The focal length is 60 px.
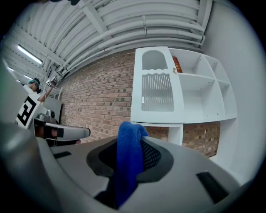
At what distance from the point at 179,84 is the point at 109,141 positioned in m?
0.432

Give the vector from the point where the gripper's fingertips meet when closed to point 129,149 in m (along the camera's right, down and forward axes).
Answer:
(0.003, 0.008, -0.030)

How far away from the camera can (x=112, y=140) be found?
7.6cm

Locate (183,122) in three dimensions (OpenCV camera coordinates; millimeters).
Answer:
(267, 88, 267)

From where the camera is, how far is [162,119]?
303 mm

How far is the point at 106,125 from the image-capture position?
0.732 meters

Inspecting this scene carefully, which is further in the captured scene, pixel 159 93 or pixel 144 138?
pixel 159 93

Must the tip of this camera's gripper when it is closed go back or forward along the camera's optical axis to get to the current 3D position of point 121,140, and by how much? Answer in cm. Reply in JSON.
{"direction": "back", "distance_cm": 2.8}

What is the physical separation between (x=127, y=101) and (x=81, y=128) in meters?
0.622

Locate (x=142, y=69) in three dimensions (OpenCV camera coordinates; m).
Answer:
(0.068, -0.251, 0.400)

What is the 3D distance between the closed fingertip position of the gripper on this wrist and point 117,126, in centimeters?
63.9

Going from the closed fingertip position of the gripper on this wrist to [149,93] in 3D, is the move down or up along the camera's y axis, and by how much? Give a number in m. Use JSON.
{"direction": "up", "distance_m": 0.125}

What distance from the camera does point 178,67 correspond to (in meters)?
0.415

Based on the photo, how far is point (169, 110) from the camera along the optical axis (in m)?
0.308

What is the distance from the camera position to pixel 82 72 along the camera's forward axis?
4.144 ft

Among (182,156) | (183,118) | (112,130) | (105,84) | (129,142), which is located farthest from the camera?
(105,84)

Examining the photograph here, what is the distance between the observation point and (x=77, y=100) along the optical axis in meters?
1.031

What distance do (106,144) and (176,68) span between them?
640 mm

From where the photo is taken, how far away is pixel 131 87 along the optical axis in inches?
29.76

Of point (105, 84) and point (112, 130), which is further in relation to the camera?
point (105, 84)

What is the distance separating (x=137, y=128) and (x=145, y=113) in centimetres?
24.7

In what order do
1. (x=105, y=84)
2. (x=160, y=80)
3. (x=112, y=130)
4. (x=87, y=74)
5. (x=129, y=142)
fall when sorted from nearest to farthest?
(x=129, y=142)
(x=160, y=80)
(x=112, y=130)
(x=105, y=84)
(x=87, y=74)

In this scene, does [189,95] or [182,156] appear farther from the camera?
[189,95]

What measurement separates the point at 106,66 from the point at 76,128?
48.93 inches

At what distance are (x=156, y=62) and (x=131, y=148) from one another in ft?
1.702

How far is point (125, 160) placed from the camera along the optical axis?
0.071 m

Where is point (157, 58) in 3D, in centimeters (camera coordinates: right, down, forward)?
(19.6, -36.8, 40.2)
